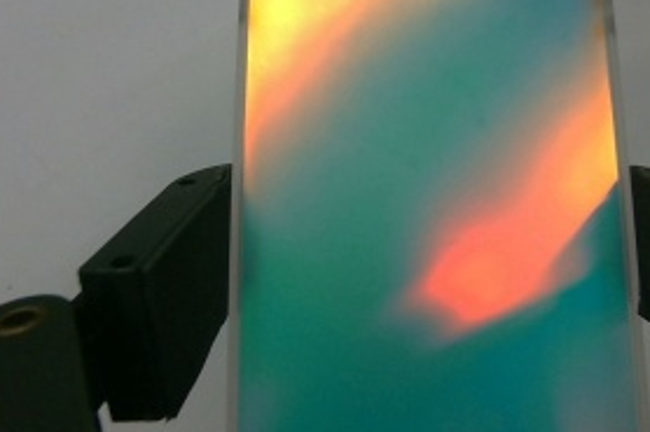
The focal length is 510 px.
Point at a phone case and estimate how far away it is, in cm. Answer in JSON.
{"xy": [431, 318], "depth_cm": 7.9}
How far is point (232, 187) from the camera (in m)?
0.082
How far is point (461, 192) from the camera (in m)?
0.081
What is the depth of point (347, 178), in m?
0.081
